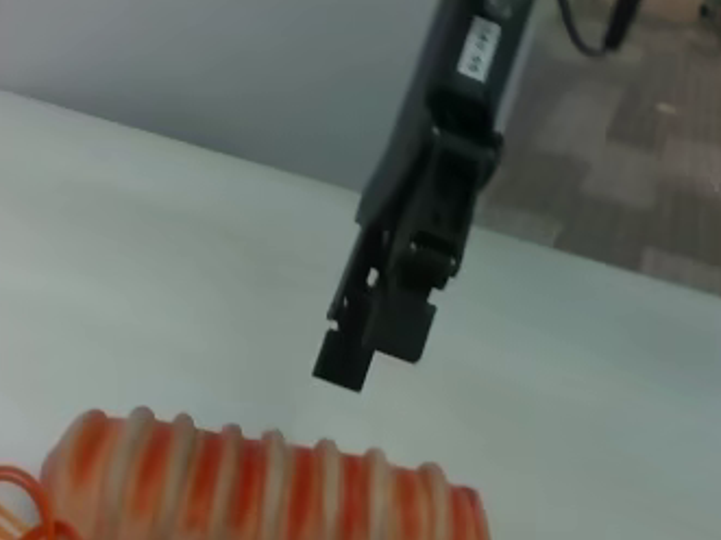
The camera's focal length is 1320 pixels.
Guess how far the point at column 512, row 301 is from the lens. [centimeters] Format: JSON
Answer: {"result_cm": 76.8}
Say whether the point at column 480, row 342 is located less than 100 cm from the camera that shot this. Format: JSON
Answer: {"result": true}
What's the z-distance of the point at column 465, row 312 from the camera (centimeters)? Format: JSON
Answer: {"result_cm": 73.4}
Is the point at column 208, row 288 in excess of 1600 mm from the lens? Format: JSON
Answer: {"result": false}
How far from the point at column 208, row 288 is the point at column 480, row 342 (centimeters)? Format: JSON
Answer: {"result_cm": 14.6}
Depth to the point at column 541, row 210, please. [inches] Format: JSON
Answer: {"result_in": 121.4}
